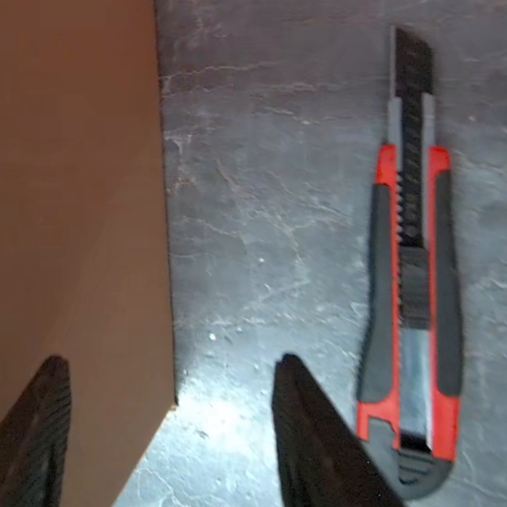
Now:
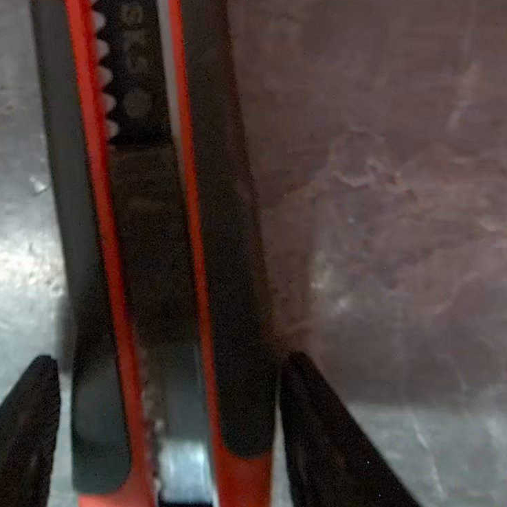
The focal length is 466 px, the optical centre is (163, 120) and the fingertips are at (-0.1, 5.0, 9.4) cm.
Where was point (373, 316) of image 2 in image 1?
out of view
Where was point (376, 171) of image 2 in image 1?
out of view
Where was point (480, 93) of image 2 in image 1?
out of view
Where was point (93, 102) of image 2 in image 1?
[395, 226]
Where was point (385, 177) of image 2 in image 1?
out of view
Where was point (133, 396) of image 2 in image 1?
[395, 357]
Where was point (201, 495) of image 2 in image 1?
[419, 425]
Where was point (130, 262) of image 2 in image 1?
[403, 291]
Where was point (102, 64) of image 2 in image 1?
[398, 214]
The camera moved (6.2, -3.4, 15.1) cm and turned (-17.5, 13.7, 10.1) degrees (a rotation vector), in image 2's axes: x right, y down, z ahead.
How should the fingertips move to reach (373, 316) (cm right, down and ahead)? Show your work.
Match in image 1: out of view, so can't triangulate
Estimated depth ~ 9.5 cm
Right of the camera ~ 4.3 cm
Down from the camera ~ 3.7 cm
From the fingertips = (right, down, depth) - fingertips = (4.3, 3.7, 9.5) - (-0.1, 5.0, 9.4) = (4.4, -1.3, 0.1) cm
Would closing now pinch that exact spot? maybe
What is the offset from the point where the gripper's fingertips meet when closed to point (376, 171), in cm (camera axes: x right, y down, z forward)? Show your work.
Match in image 1: out of view, so can't triangulate
Estimated depth ~ 8.8 cm
Right of the camera = (x - centre x) * depth / focal length = (376 - 163) * 8.8 / 466 = 4.0 cm
Down from the camera = (y - centre y) * depth / focal length = (171 - 120) * 8.8 / 466 = 1.0 cm
From the fingertips = (right, down, depth) - fingertips = (4.0, 1.0, 8.8) - (-0.1, 5.0, 9.4) = (4.1, -4.0, -0.6) cm
Would closing now pinch that exact spot? no
